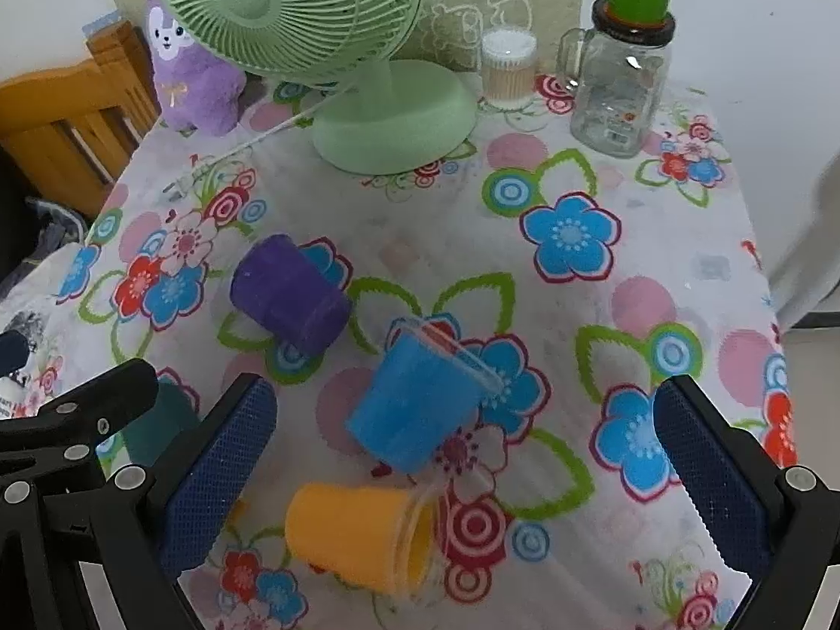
> Suppose the blue cup located at <419, 402> got nudged directly away from the teal cup located at <163, 422>. Would it move to the right or left in the image?
A. left
B. right
B
> With columns numbered from the left edge, is the column shift that would bring the teal cup located at <163, 422> to the centre positive or negative?
A. positive
B. negative
A
> Splitting the image with a vertical line between the purple cup located at <288, 294> and the blue cup located at <419, 402>, is the purple cup located at <288, 294> in the left or right part?
A. right
B. left
B
